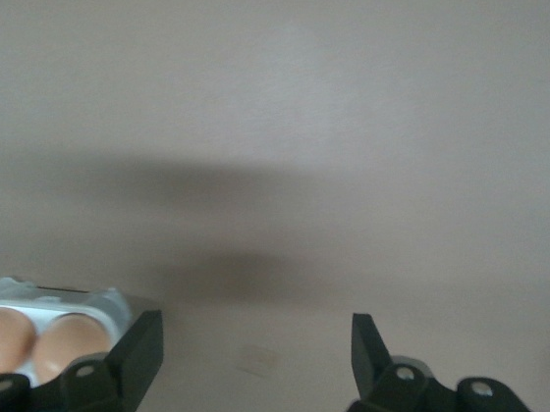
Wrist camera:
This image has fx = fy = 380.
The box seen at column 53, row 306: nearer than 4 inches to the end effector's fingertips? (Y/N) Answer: N
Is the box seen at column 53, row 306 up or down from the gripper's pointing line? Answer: down
